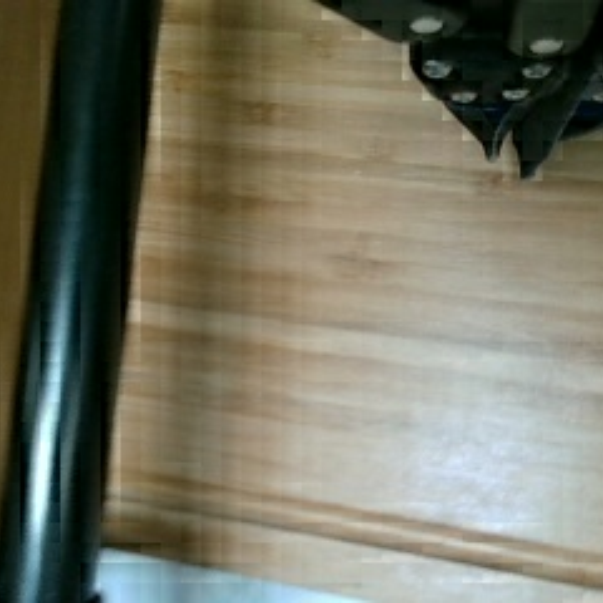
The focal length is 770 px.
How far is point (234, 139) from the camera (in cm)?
23.9
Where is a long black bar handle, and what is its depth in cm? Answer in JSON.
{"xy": [109, 28], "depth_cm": 17.1}
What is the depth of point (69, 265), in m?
0.17
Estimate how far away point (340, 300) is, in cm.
23.0
